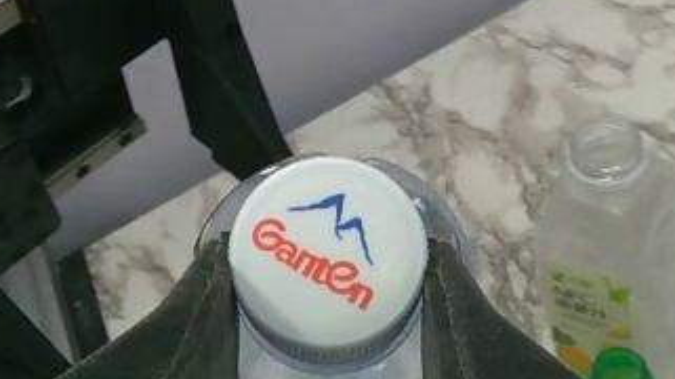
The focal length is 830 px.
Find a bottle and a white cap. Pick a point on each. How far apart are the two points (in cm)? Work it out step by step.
Bottle: at (615, 220), depth ≈ 42.9 cm
White cap: at (331, 234), depth ≈ 12.8 cm
Gap in the image plane ≈ 13.3 cm
Depth gap = 42.9 − 12.8 = 30.1 cm
Straight-line distance = √(gap in the image plane² + depth gap²) = √(13.3² + 30.1²) = 32.9 cm
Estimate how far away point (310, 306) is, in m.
0.124
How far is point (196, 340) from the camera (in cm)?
10.1
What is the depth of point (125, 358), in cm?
9.2
